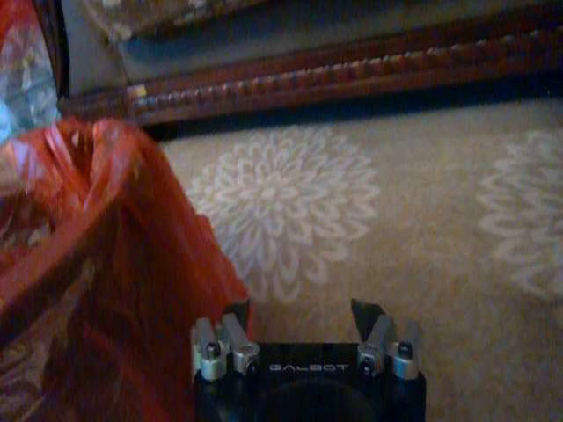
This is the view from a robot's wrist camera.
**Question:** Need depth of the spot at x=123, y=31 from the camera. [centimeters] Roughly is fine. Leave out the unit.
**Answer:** 60

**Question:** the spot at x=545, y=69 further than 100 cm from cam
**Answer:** No

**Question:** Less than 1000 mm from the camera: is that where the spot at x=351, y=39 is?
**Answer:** Yes

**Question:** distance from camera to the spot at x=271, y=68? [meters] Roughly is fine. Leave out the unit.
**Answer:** 0.64

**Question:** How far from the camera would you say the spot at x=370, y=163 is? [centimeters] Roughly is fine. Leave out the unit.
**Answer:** 60

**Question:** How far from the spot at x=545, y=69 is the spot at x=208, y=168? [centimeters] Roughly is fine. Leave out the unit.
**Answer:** 71

